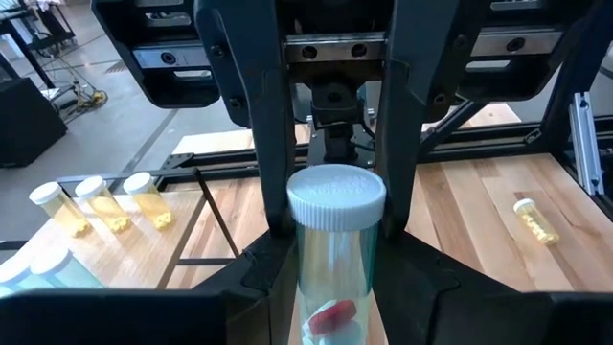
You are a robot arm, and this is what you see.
If a cloth is pulled across the picture starting from the right edge, which gets covered first: the yellow column seen at x=101, y=203 or the bottle seen at x=333, y=251?
Answer:
the bottle
If a flashlight at the bottle seen at x=333, y=251 were aimed straight at the yellow column seen at x=101, y=203, which way across the photo would its beam point, right or left?
Answer:
left
